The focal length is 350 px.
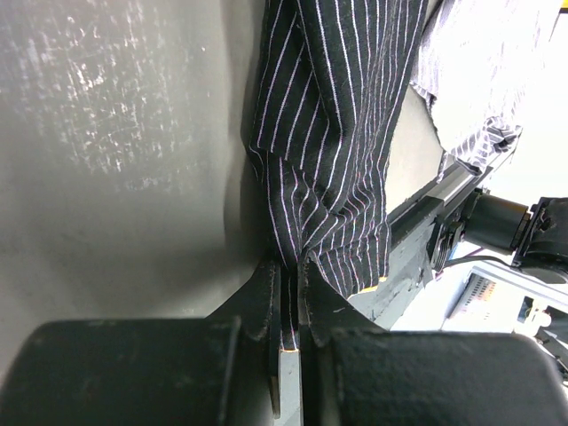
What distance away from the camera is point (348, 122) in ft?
0.38

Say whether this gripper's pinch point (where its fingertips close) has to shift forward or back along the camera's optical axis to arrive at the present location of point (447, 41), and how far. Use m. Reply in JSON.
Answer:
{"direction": "forward", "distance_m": 0.054}

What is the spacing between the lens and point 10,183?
70 millimetres

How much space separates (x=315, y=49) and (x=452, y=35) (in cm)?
14.9

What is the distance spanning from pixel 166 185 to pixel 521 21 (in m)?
0.37

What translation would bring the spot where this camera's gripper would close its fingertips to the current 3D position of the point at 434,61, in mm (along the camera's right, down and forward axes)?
(82, -106, 47)

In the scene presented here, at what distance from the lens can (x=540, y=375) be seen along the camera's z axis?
0.101 feet

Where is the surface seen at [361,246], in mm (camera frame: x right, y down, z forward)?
(35, 16, 168)

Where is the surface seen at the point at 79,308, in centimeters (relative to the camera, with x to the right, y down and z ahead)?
(-5.6, 2.5, 9.2)

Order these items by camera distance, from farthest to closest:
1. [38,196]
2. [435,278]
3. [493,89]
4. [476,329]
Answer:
1. [435,278]
2. [493,89]
3. [38,196]
4. [476,329]

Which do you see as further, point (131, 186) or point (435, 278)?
point (435, 278)

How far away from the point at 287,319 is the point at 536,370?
0.08 meters

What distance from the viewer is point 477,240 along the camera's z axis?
0.40m

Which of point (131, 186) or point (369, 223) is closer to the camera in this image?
point (131, 186)

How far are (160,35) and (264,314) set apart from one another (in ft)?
0.23

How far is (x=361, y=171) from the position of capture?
15.2 cm

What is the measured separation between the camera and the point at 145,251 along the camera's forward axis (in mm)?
102

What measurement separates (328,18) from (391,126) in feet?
0.25

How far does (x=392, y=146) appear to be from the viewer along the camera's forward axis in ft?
0.69

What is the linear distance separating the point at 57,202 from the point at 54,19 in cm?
3.8

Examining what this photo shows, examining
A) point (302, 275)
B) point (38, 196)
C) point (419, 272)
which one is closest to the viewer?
point (38, 196)

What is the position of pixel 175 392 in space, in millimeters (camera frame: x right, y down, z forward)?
(-10, 16, 30)

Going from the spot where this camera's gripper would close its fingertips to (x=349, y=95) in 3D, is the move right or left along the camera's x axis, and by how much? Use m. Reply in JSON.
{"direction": "right", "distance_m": 0.019}

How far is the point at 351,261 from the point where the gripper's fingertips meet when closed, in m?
0.03

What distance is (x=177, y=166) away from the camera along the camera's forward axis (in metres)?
0.10

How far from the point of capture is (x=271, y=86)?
10.7 centimetres

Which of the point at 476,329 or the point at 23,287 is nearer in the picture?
the point at 476,329
